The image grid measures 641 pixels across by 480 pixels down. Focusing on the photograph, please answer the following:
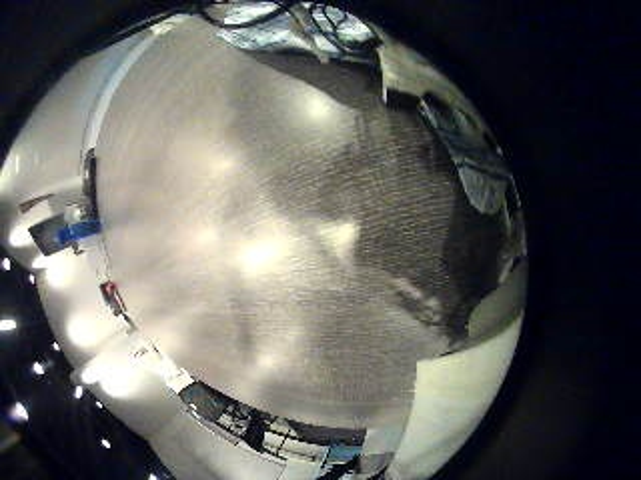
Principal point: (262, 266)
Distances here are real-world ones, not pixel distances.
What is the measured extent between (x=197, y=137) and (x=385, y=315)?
0.568ft

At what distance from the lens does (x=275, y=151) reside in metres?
0.067

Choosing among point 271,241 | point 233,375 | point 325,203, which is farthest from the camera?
point 233,375

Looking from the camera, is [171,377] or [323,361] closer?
[323,361]

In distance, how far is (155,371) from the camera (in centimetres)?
246.1

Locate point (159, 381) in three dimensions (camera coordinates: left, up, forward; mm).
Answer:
(2343, -2654, 2448)

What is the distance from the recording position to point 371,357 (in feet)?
0.257

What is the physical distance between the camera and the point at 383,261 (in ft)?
0.198

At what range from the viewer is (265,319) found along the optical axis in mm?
112

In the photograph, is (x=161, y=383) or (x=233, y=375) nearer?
(x=233, y=375)

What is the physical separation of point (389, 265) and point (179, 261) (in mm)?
172

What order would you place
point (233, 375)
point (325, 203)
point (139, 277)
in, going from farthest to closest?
1. point (139, 277)
2. point (233, 375)
3. point (325, 203)

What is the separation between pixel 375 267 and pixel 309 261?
3.5 centimetres

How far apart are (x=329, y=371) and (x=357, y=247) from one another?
4.01 inches

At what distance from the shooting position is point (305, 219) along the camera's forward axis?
0.073 meters

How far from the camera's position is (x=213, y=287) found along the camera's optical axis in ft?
0.426

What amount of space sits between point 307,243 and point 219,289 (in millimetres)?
85

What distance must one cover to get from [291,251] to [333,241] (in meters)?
0.023

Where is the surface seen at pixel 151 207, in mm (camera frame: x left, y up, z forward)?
(129, 70, 144)

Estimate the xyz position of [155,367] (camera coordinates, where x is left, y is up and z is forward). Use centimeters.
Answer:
(229.7, -219.9, 241.1)

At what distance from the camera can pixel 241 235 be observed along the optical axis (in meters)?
0.096

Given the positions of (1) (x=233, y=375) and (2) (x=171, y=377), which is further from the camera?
(2) (x=171, y=377)

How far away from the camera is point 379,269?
0.062 m
